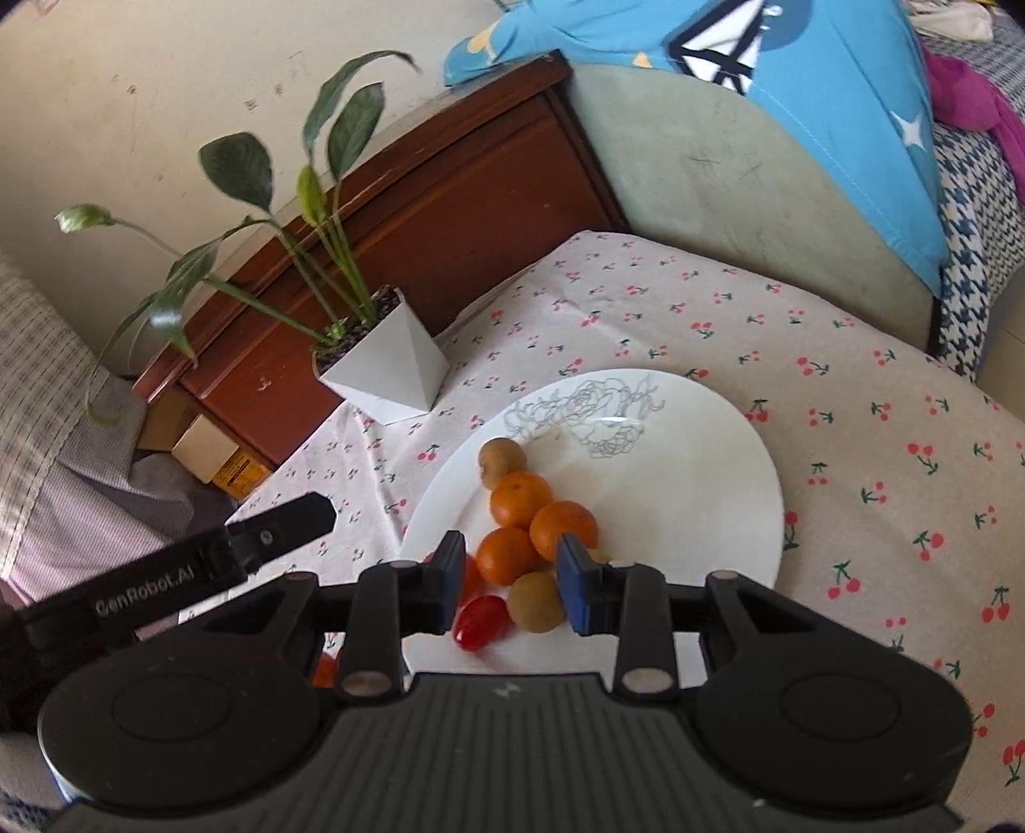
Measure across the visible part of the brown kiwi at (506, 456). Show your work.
Actual size ~ 2.6 cm
Opposite edges: (479, 471), (522, 448)
Apparent size = sqrt((522 - 479)**2 + (471 - 448)**2) = 49 px
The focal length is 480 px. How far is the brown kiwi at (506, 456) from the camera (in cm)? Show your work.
Distance = focal length * actual size / apparent size = 480 * 2.6 / 49 = 25.5 cm
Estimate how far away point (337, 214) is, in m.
0.311
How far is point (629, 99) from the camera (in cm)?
30.1
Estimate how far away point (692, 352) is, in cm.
26.3
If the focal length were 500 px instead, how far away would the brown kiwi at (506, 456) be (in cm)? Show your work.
Distance = focal length * actual size / apparent size = 500 * 2.6 / 49 = 26.5 cm
